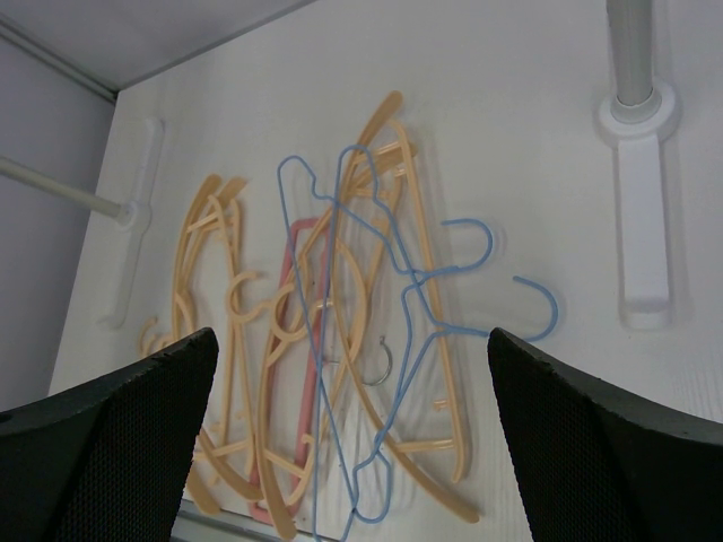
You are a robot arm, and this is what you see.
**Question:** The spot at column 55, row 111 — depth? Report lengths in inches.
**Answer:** 33.7 in

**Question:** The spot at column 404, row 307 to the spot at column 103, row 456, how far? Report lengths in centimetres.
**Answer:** 38.2 cm

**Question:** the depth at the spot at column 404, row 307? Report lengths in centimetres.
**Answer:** 45.3 cm

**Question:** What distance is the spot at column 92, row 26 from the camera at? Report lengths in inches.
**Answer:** 30.7 in

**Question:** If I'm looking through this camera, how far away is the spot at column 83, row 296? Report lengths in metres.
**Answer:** 0.770 m

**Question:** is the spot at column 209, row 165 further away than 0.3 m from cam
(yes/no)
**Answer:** yes

